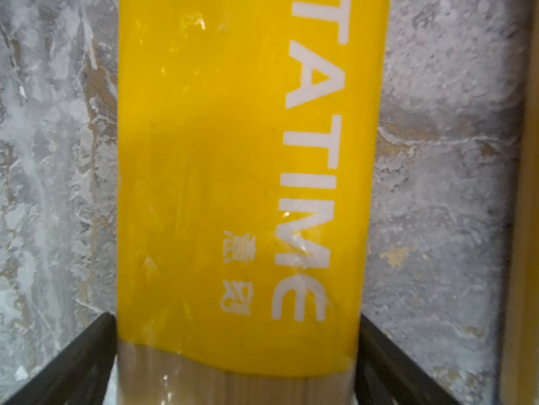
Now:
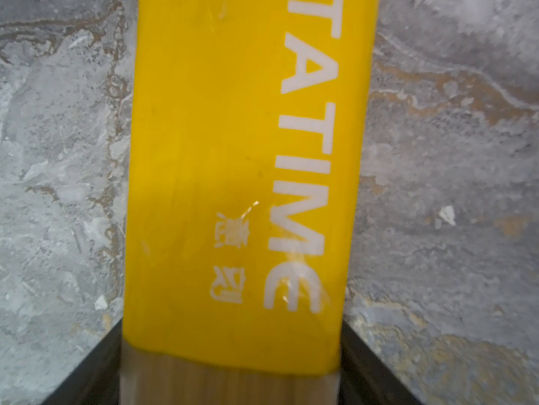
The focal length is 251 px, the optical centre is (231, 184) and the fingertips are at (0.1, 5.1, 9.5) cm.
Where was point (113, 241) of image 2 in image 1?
[24, 312]
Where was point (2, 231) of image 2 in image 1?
out of view
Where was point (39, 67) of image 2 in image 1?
out of view
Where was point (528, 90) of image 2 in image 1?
[403, 125]
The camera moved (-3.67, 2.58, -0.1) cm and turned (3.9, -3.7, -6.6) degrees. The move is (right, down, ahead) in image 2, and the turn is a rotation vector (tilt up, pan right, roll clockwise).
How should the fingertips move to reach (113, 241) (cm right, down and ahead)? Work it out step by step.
Same point in image 1: (24, 312)
Lens distortion: small
With the camera's turn undone = (24, 312) rotated by (-3.9, 3.7, 6.6) degrees = (30, 303)
Shift in x = 30 - 113 = -83 px
Pixels from centre = 30 - 231 = -201 px
Depth = (focal length × move right - pixels from centre × move ahead) / shift = (251 × (-3.67) - (-201) × (-0.1)) / (-83) = (-921.17 - 20.1) / (-83) = -941.27 / (-83) = 11.3 cm
Right of the camera ≈ -5.3 cm
Down from the camera ≈ 2.4 cm
Offset = (right, down, depth) - fingertips = (-5.3, 2.4, 11.3) - (0.1, 5.1, 9.5) = (-5.4, -2.7, 1.8) cm
If I closed now, would that point be between the fingertips? no
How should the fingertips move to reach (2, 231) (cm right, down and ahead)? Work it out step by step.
Same point in image 1: out of view, so can't triangulate
Depth ≈ 12.1 cm
Right of the camera ≈ -11.0 cm
Down from the camera ≈ 2.1 cm
Offset = (right, down, depth) - fingertips = (-11.0, 2.1, 12.1) - (0.1, 5.1, 9.5) = (-11.1, -3.0, 2.6) cm
If I closed now, would that point be between the fingertips? no
